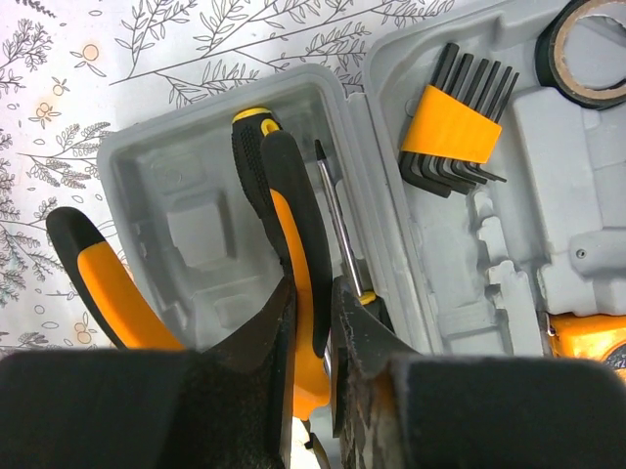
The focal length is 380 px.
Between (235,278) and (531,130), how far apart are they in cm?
15.3

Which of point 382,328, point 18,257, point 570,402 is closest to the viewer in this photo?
point 570,402

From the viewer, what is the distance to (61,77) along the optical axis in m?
0.20

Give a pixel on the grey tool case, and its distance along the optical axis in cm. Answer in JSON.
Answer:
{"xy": [196, 225], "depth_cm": 18.0}

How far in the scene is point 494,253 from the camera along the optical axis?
16.7 centimetres

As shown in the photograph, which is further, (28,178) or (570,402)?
(28,178)

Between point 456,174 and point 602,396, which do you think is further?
point 456,174

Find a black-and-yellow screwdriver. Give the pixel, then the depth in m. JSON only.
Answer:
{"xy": [252, 132], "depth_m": 0.161}

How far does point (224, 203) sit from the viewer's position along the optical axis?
188mm

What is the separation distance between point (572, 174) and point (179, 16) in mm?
191

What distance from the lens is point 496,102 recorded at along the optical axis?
0.16 metres

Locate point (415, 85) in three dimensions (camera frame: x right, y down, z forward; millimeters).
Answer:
(44, -69, 170)

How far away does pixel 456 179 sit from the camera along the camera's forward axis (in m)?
0.17

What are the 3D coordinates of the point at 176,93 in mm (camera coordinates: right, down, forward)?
(-70, -73, 191)

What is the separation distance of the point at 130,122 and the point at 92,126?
0.02 m

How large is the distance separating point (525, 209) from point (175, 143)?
165 mm

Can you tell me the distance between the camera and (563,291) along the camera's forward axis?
0.16m

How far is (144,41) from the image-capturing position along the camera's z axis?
0.618 ft

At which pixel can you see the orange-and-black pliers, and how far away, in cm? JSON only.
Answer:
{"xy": [293, 215], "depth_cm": 12.5}

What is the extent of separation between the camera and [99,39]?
7.55 inches
